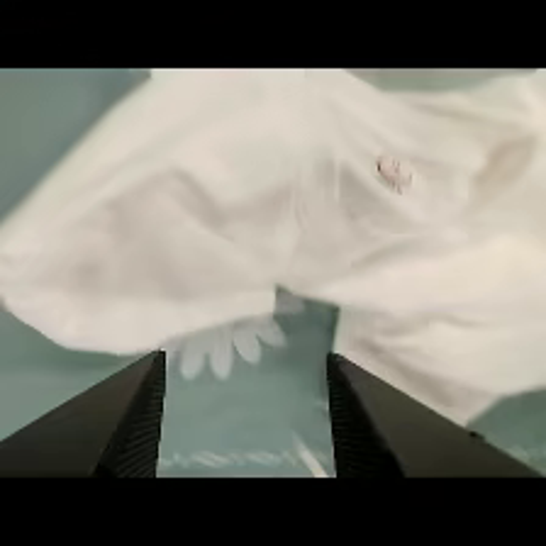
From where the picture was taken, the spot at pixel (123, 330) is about 297 millimetres away.
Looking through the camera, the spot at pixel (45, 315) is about 283 millimetres away.
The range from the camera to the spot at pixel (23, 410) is 294 millimetres.
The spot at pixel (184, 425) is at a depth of 331 millimetres.
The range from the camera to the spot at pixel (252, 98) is 309 millimetres.
